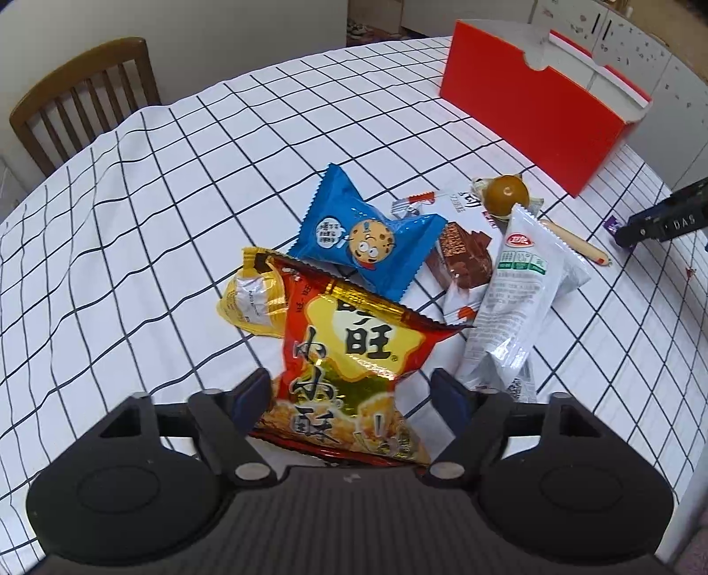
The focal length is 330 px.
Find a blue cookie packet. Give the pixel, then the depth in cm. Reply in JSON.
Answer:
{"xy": [367, 235], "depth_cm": 18.4}

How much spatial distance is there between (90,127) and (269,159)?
2.791ft

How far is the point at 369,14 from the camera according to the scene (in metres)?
2.02

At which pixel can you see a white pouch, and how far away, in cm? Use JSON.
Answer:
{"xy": [517, 297], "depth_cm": 16.8}

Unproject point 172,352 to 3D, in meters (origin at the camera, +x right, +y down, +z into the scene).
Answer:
(-0.114, 0.037, 0.188)

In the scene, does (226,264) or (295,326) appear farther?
(226,264)

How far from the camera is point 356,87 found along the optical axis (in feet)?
1.12

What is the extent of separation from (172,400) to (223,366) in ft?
0.13

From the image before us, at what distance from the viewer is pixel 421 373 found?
0.19 m

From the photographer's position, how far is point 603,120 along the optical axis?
20.0 cm

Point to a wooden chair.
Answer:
(76,73)

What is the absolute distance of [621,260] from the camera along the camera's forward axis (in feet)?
0.81

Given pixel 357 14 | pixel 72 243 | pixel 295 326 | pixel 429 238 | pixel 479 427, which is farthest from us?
pixel 357 14

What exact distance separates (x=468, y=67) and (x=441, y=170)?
14.6 centimetres

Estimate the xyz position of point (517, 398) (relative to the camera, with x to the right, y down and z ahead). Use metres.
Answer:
(0.088, 0.054, 0.153)

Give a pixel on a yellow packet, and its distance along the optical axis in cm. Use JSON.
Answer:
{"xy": [252, 300], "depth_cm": 16.8}

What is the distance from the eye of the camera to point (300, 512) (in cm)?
4.8

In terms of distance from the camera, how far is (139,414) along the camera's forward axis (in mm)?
77

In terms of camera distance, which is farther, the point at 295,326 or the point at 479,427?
the point at 295,326

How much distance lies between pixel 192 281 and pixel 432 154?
9.30 inches

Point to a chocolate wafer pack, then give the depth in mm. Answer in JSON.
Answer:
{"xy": [465, 256], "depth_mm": 200}

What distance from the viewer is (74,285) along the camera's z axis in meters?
0.20
